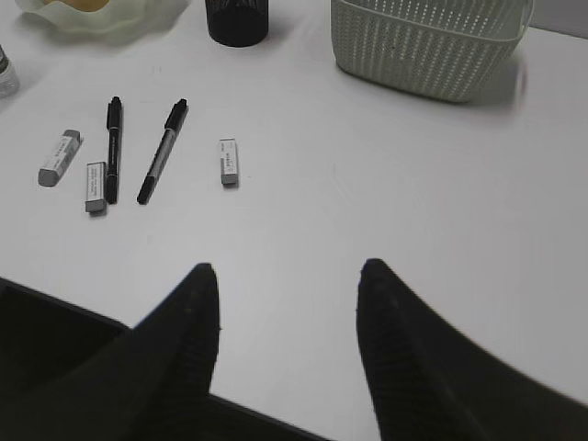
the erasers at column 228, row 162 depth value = 0.414 meters
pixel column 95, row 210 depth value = 0.387 meters
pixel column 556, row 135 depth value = 0.471 meters
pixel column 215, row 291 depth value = 0.111 meters
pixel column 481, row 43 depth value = 0.424 meters
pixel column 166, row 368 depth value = 0.073 meters
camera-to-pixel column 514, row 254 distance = 0.382 meters
